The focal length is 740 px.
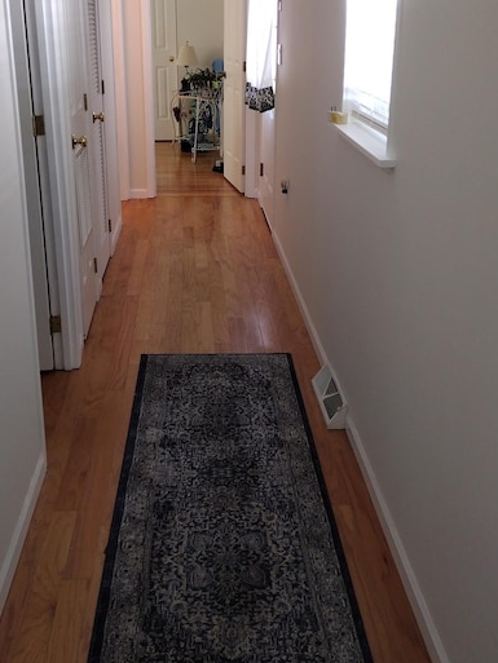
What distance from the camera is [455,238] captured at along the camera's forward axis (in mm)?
1595

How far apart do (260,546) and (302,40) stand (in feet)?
8.21

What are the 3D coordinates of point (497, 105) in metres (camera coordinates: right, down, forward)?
(0.46, -0.42, 1.36)

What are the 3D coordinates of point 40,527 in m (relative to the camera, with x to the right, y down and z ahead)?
(-0.63, 0.60, 2.27)

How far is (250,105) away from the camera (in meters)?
5.18

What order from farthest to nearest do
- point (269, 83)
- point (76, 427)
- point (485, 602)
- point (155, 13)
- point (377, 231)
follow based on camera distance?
point (155, 13), point (269, 83), point (76, 427), point (377, 231), point (485, 602)

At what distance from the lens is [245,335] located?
144 inches

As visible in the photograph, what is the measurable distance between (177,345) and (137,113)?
3.02 meters

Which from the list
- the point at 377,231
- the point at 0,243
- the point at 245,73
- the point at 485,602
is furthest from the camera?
the point at 245,73

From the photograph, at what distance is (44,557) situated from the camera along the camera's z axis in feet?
7.07

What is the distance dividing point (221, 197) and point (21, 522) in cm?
449

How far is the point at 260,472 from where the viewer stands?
8.45ft

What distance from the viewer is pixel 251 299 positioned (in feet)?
13.5

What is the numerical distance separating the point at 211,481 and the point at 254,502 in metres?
0.17

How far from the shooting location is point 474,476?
1547mm

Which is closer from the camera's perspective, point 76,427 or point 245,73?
point 76,427

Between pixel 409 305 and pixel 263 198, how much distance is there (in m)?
3.93

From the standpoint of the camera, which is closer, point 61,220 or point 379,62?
point 379,62

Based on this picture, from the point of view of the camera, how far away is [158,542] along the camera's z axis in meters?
2.22

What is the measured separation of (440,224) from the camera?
169 centimetres

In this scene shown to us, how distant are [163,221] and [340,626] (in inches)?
158

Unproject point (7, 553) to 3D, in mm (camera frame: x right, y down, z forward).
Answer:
(-653, 598, 2015)

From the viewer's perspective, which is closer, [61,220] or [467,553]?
[467,553]
